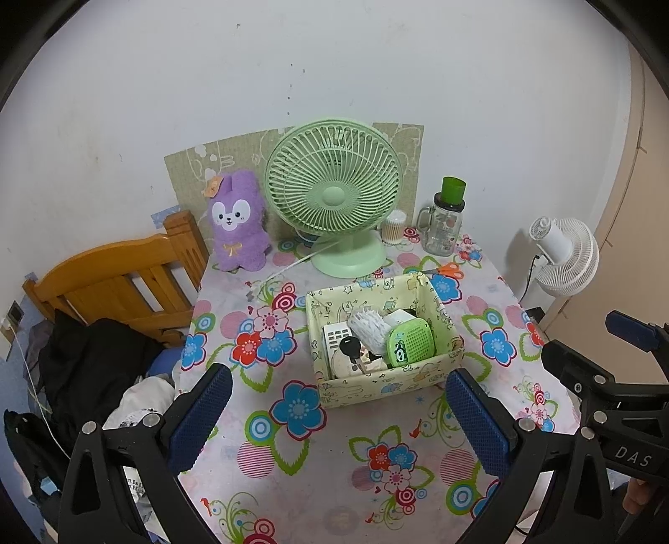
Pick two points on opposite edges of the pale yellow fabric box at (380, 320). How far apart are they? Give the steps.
Physical span ≈ 17.8 cm
Edge pixels: (371, 278), (396, 394)
Span in the image = √((396 − 371)² + (394 − 278)²) = 119 px
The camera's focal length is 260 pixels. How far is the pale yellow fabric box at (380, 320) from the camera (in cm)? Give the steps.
Distance = focal length × physical span ÷ span in the image = 260 × 17.8 ÷ 119 = 38.9 cm
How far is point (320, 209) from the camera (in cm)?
38.3
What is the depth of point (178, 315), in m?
0.728
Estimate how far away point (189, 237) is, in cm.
53.4
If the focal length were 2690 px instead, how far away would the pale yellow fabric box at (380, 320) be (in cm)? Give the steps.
Distance = focal length × physical span ÷ span in the image = 2690 × 17.8 ÷ 119 = 402.4 cm
